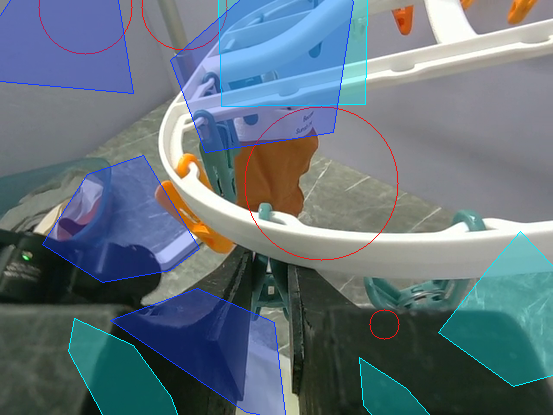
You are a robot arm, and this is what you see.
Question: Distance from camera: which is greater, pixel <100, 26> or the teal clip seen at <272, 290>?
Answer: pixel <100, 26>

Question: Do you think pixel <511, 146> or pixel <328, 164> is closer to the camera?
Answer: pixel <511, 146>

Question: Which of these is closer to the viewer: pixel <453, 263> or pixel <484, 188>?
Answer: pixel <453, 263>

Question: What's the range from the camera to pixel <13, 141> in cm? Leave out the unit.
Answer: 73.6

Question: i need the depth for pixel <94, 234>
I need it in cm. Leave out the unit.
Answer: 63.2

